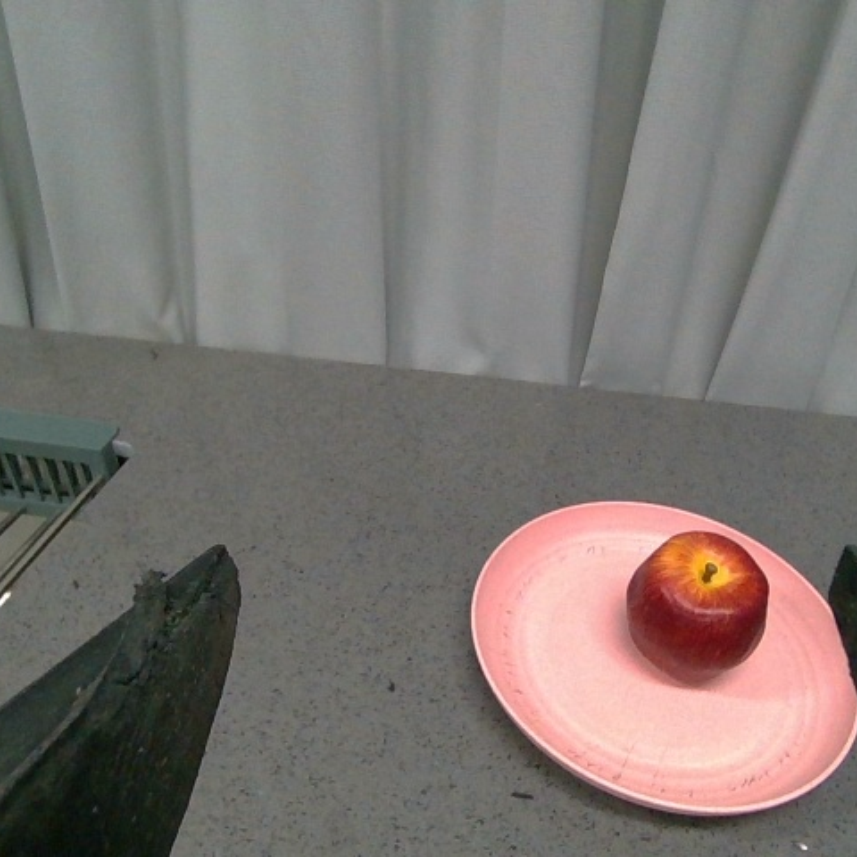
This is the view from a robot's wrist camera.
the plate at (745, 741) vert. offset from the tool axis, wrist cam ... down: 27.2 cm
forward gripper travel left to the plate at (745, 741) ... 17.5 cm
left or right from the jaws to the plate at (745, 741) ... right
